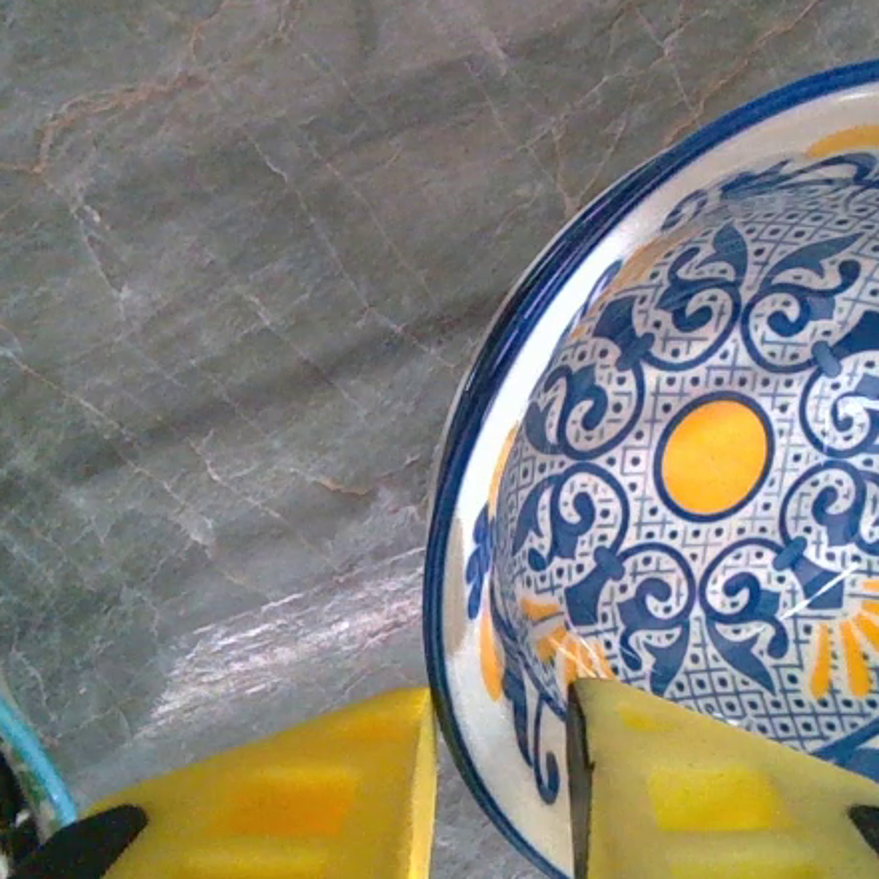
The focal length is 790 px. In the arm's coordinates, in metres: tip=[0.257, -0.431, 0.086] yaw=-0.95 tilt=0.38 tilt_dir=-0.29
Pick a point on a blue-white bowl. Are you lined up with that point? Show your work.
Blue-white bowl: at (748, 451)
Going straight down, the gripper lands at: (508, 720)
Gap right in the picture ≈ 0.056 m
Gap up in the picture ≈ 0.019 m
Picture right, in the arm's axes = (cos(yaw), sin(yaw)) = (cos(-0.95), sin(-0.95)) = (0.582, -0.813)
Picture up, in the arm's axes = (-sin(yaw), cos(yaw)) = (0.813, 0.582)
Move = gap right × picture right + gap up × picture up = 0.056 × (0.582, -0.813) + 0.019 × (0.813, 0.582) = (0.048, -0.034) m
Goal = tip + move = (0.257, -0.431) + (0.048, -0.034) = (0.305, -0.465) m
Length of the move = √(0.048² + (-0.034)²) = 0.059 m
Lined up (within 0.02 m)? 0.059 ≥ 0.02, so no
